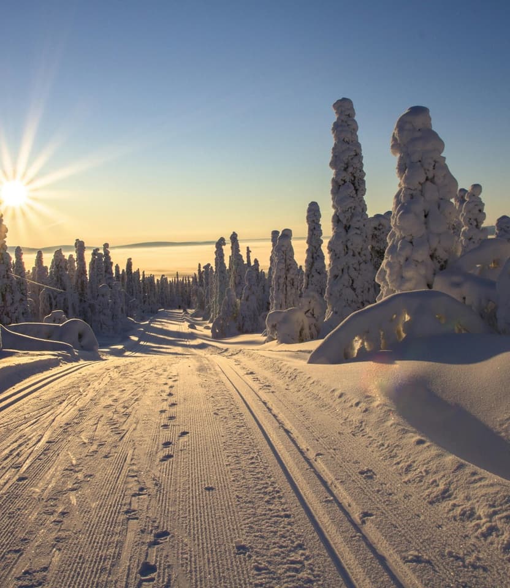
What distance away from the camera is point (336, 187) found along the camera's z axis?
2300 centimetres

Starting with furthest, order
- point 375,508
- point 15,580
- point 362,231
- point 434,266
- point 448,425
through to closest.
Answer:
point 362,231 > point 434,266 > point 448,425 > point 375,508 > point 15,580

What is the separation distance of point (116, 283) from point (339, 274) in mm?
53635

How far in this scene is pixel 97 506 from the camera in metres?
3.92

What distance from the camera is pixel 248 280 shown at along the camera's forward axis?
48688 mm

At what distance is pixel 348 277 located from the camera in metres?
22.7

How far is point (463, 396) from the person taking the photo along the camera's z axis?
5855mm

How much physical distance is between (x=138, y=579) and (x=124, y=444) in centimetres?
278

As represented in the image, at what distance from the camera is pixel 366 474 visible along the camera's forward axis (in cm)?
457

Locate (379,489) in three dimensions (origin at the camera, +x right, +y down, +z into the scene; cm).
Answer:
(134, 209, 424)

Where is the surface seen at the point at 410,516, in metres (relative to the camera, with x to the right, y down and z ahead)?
(1.46, 2.10, 3.73)

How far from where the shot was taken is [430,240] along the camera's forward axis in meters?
12.8

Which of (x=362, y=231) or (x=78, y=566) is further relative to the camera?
(x=362, y=231)

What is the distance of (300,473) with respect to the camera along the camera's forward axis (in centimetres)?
455

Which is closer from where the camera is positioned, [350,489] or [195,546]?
[195,546]

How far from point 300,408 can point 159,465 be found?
307 cm

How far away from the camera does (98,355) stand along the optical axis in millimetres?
24891

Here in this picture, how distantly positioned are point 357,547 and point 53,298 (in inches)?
2810

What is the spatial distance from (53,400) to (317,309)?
21793 mm

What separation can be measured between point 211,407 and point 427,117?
38.4 ft

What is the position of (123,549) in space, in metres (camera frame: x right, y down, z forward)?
(-1.09, 2.12, 3.27)

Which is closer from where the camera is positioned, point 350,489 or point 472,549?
point 472,549

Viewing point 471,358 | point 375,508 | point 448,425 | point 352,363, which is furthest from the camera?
point 352,363
